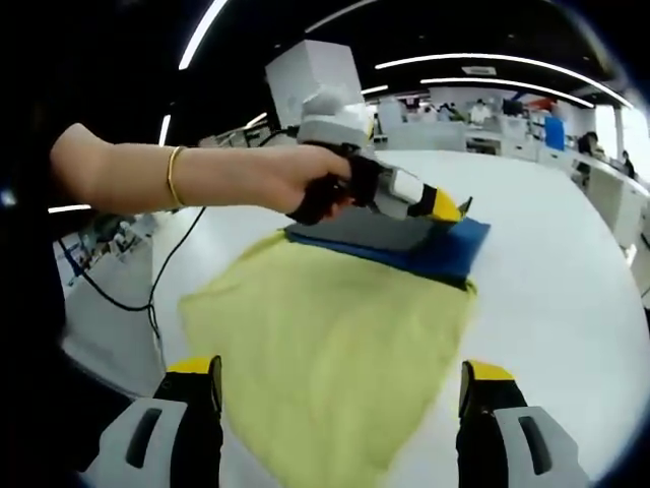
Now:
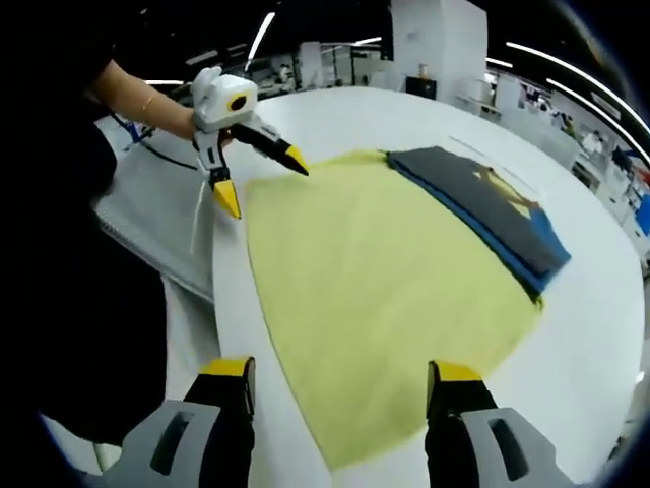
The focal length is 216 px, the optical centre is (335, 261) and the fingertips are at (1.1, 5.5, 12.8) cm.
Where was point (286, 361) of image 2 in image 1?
[249, 441]
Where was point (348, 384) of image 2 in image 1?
[308, 441]
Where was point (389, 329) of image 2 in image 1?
[327, 381]
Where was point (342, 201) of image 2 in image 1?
[259, 289]
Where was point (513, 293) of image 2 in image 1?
[438, 294]
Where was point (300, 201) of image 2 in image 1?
[224, 304]
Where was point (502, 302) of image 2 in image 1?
[429, 308]
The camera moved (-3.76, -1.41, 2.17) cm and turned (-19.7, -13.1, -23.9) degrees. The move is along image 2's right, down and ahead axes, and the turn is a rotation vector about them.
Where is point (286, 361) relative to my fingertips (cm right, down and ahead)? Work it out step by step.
Match in image 1: (249, 441)
Lens distortion: too large to triangulate
Depth ≈ 14.1 cm
Right of the camera ≈ -3.5 cm
Down from the camera ≈ 7.2 cm
From the fingertips = (right, down, depth) - fingertips = (-3.5, 7.2, 14.1) - (1.1, 5.5, 12.8) = (-4.6, 1.7, 1.3) cm
Is that point where the fingertips would close? maybe
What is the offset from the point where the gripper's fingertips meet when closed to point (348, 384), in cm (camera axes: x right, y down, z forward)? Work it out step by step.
Match in image 1: (308, 441)
Lens distortion: too large to triangulate
Depth ≈ 12.8 cm
Right of the camera ≈ 0.9 cm
Down from the camera ≈ 8.2 cm
From the fingertips = (right, down, depth) - fingertips = (0.9, 8.2, 12.8) - (1.1, 5.5, 12.8) = (-0.2, 2.7, 0.0) cm
Is that point where the fingertips would close? no
